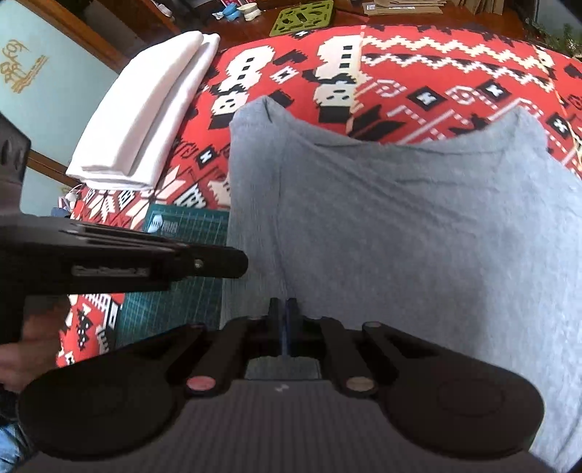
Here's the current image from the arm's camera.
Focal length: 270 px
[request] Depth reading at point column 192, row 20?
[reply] ~152.1 cm.
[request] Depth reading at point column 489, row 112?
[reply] ~15.9 cm.
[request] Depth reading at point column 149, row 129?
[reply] ~27.8 cm.
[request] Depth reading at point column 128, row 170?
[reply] ~26.5 cm.
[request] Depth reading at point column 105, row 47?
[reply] ~102.7 cm.
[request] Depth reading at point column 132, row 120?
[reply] ~24.8 cm.
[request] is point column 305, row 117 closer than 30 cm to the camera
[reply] Yes.
